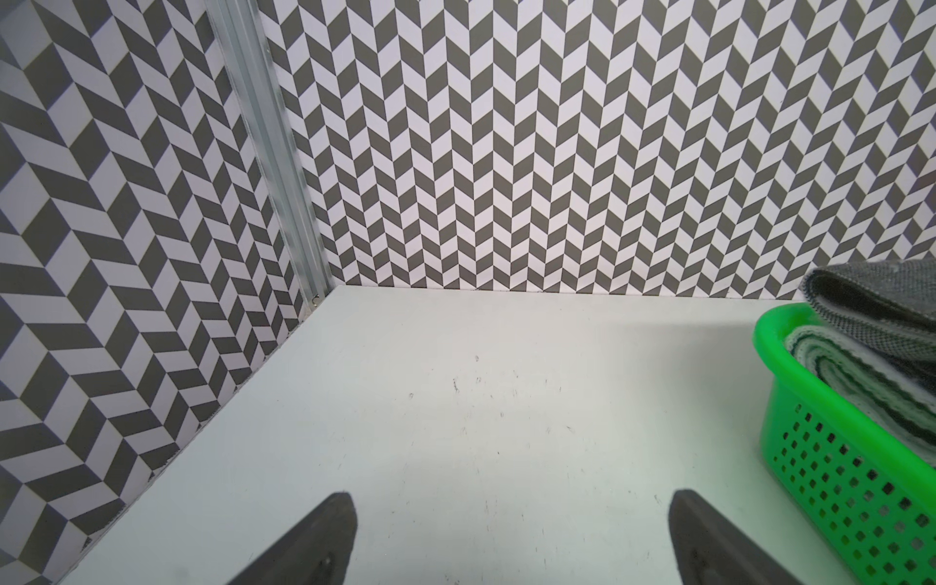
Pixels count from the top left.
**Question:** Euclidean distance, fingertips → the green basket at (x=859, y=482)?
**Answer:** 228 mm

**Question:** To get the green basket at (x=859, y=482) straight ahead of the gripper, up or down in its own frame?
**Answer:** down

